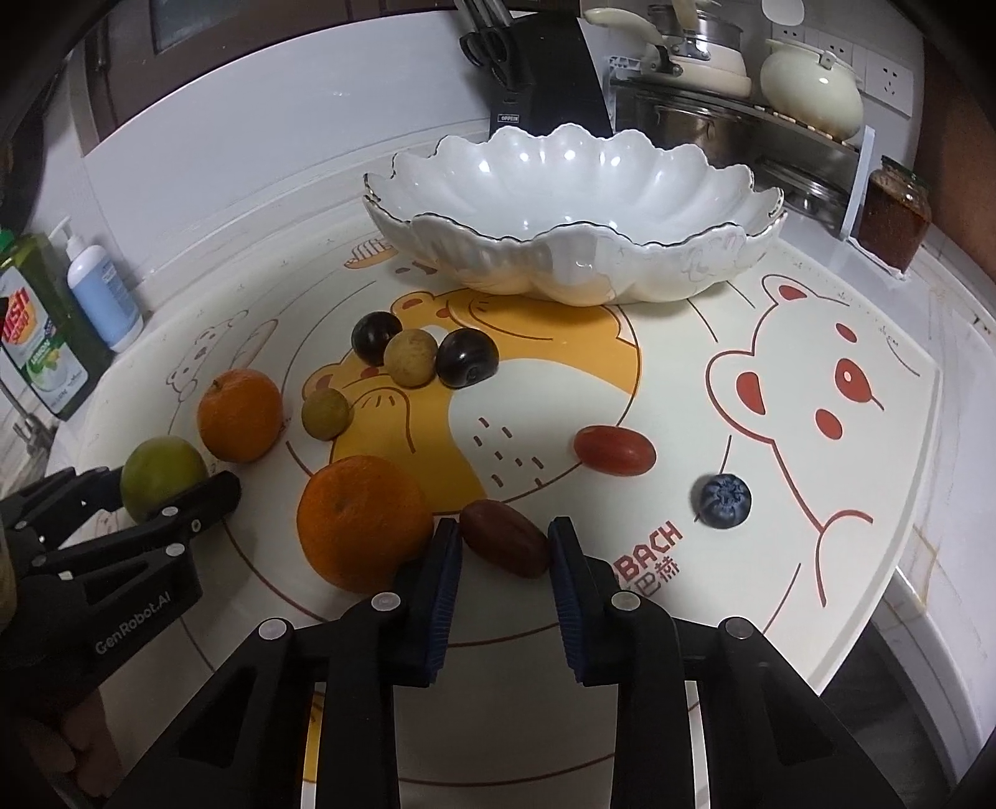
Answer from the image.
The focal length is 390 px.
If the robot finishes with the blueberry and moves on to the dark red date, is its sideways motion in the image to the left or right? left
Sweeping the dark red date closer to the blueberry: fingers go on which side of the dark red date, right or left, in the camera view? left
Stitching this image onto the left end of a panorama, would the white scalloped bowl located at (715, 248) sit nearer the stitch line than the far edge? yes
